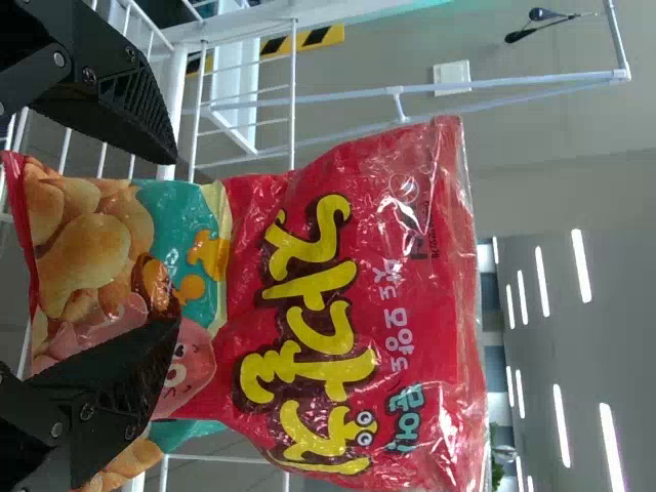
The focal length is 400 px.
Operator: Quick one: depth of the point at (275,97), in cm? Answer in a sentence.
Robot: In this image, the depth of the point at (275,97) is roughly 154.8 centimetres.
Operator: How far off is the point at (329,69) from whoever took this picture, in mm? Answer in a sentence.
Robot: In camera coordinates, the point at (329,69) has a depth of 1518 millimetres.
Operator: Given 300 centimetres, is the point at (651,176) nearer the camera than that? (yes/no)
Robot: yes
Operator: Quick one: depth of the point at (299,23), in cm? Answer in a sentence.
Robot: Seen from the camera, the point at (299,23) lies at a depth of 29.8 centimetres.
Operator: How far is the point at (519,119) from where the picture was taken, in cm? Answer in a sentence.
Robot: The estimated depth of the point at (519,119) from the camera is 123.8 centimetres.
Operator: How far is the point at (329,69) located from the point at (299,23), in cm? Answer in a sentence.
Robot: The vector from the point at (329,69) to the point at (299,23) has a length of 131.6 centimetres.
